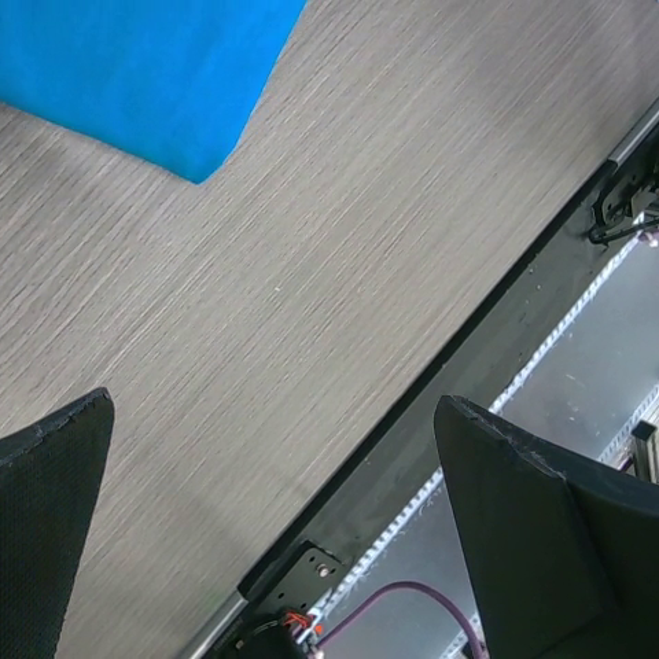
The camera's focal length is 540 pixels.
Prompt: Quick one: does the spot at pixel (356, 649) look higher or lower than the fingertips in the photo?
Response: Lower

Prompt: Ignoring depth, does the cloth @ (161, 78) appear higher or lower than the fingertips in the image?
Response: Higher

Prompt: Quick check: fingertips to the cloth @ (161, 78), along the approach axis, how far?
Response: 0.166 m

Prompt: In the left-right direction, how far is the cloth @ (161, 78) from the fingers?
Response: Left by 0.054 m

